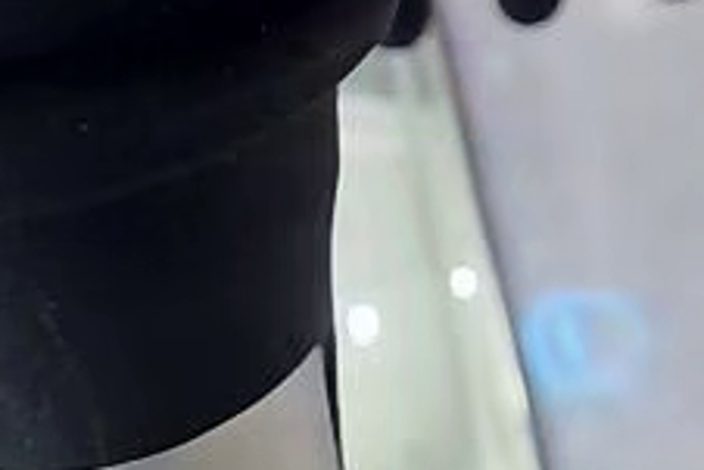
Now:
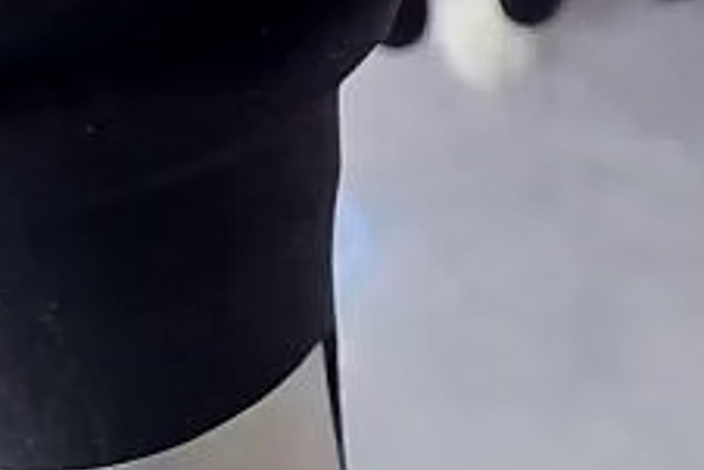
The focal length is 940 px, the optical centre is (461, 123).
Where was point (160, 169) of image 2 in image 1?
on the gripper
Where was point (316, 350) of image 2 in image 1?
on the gripper
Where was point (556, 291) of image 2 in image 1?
out of view
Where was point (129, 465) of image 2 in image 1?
on the gripper
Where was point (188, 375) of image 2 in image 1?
on the gripper
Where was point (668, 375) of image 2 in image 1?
out of view
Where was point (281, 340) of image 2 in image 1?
on the gripper
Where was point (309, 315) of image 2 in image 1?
on the gripper
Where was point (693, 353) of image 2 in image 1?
out of view
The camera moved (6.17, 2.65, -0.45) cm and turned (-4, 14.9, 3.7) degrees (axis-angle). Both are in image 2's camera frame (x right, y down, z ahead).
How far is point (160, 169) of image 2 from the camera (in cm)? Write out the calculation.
Match in image 1: it moves with the camera, so can't triangulate
Depth by eye ~ 6.0 cm
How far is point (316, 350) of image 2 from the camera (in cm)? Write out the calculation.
Match in image 1: it moves with the camera, so can't triangulate
Depth by eye ~ 7.9 cm
